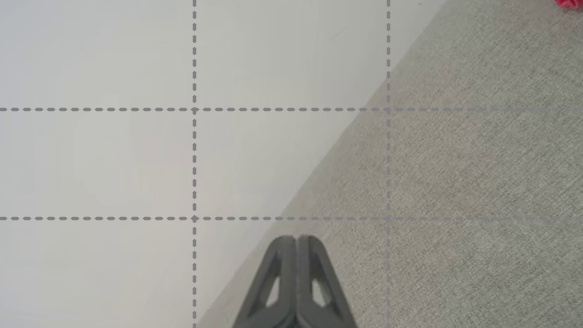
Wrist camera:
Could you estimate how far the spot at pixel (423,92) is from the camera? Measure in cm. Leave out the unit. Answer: 31.0
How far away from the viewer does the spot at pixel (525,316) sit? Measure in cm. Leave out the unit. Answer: 16.8
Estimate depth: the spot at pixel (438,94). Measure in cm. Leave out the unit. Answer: 29.0
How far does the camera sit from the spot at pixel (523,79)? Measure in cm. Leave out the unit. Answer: 22.4
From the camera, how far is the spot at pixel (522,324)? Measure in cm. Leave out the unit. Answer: 16.7
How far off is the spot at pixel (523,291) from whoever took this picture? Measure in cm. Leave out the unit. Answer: 17.2
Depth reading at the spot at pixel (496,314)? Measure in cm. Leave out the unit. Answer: 17.8
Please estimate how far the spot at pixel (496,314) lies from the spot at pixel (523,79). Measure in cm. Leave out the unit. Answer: 11.9
